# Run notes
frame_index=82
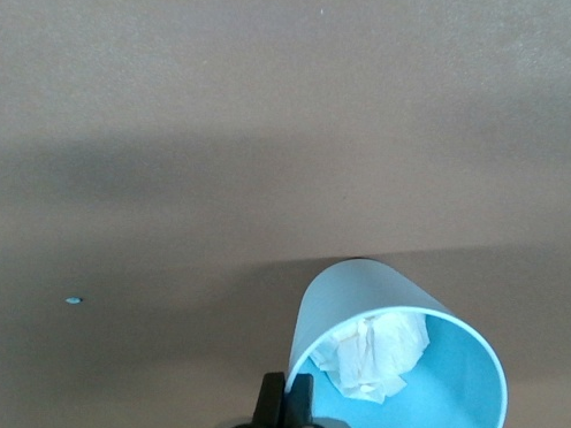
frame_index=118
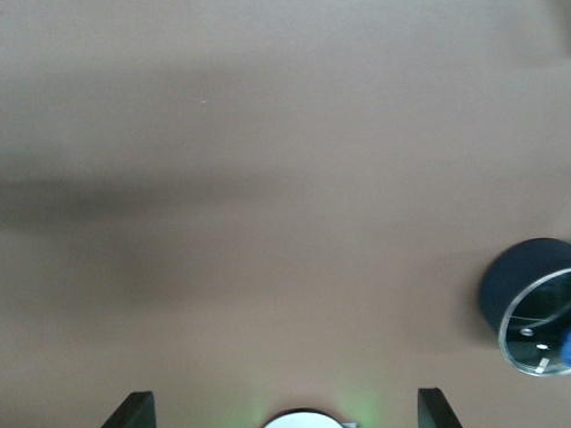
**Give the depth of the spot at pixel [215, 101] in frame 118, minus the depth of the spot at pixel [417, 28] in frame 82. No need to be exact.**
317 mm.

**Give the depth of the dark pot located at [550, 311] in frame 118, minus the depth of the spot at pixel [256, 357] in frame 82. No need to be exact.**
359 mm.

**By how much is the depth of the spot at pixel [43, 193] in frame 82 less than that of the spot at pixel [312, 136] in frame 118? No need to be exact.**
294 mm.

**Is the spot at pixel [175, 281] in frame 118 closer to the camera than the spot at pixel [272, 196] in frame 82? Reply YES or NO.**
NO.

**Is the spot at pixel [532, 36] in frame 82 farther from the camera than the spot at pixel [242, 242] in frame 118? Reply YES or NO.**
NO.

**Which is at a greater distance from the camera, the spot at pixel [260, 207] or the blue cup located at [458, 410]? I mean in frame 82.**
The spot at pixel [260, 207].

